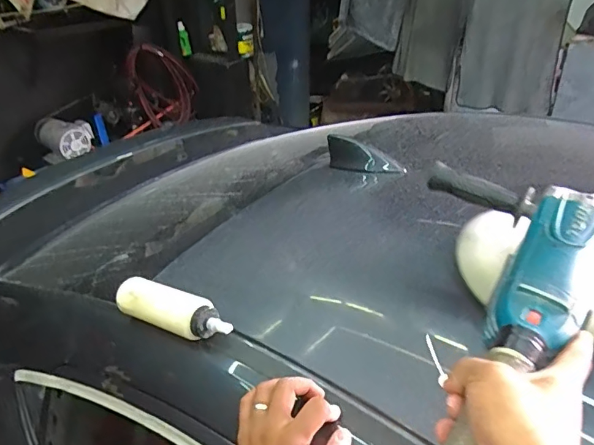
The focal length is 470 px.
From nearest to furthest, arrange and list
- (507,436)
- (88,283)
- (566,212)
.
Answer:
(507,436) < (566,212) < (88,283)

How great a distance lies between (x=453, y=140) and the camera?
1082 millimetres

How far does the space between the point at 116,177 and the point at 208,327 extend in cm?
178.7

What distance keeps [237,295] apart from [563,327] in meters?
0.43

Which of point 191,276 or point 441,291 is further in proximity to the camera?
point 191,276

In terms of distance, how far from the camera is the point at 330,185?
93.6 centimetres

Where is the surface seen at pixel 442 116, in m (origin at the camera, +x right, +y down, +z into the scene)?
(0.401, -0.292, 1.301)

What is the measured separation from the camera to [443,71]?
2.66 metres

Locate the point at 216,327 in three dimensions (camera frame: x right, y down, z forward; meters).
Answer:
(-0.098, 0.129, 0.581)

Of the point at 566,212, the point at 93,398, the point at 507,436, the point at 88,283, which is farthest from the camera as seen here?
the point at 88,283

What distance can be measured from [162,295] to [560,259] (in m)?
0.47

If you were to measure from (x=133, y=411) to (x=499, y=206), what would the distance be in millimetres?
550

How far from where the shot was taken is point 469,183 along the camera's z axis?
584 mm

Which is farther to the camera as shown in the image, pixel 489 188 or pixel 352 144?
pixel 352 144

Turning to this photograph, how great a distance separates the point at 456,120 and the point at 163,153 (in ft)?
4.66

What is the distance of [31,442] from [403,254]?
0.76 metres

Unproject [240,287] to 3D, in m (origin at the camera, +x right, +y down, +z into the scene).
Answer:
(-0.081, 0.095, 0.681)

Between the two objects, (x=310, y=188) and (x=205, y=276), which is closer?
(x=205, y=276)

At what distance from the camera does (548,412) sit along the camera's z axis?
0.29 metres

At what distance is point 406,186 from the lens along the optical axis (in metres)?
0.87

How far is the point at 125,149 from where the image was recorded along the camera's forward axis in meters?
1.80

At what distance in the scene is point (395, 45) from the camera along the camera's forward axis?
274.3 centimetres

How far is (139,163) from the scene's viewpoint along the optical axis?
7.238ft
